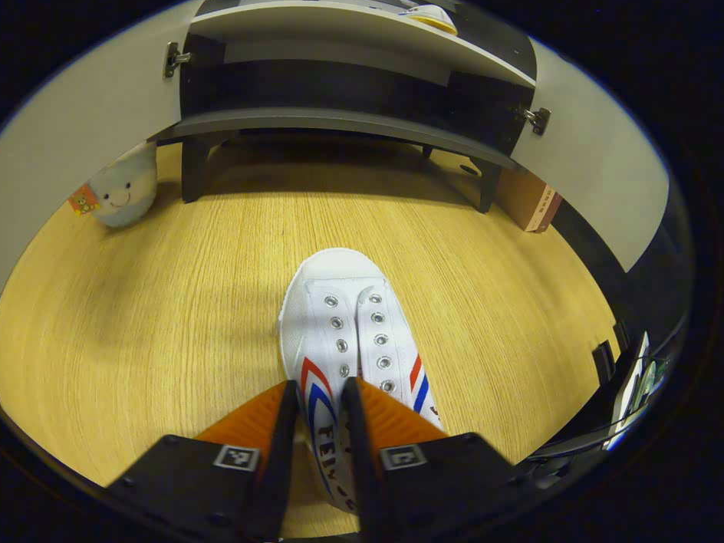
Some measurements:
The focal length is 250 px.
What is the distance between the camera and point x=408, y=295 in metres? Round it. Approx. 0.25 meters.
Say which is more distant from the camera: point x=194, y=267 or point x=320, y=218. Point x=320, y=218.
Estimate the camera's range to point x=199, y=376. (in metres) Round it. Approx. 0.14 meters.
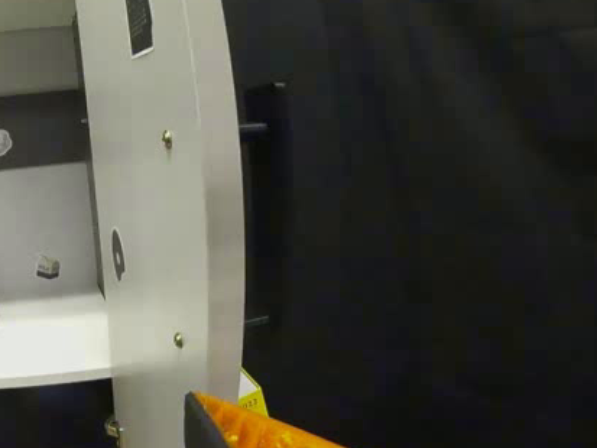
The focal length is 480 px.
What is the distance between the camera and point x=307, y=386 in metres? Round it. Approx. 1.19 meters.
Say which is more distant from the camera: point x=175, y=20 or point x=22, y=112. Point x=22, y=112.
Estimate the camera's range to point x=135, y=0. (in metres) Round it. Approx. 0.20 meters.
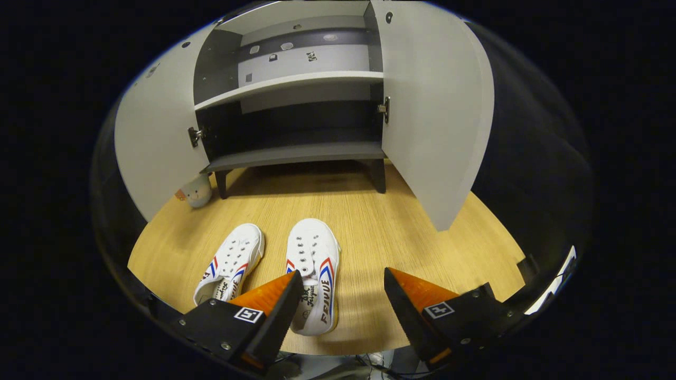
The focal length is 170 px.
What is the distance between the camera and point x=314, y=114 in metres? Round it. Approx. 0.57 meters.
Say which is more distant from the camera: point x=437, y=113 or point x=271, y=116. Point x=271, y=116.
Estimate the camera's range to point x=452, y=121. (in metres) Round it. Approx. 0.12 meters.
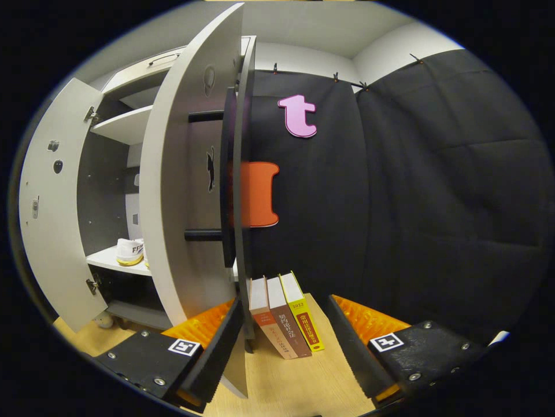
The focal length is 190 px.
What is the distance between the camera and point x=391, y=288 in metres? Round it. Approx. 0.71 meters.
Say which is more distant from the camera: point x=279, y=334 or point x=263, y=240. Point x=263, y=240.
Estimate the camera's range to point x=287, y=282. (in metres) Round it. Approx. 0.47 meters.
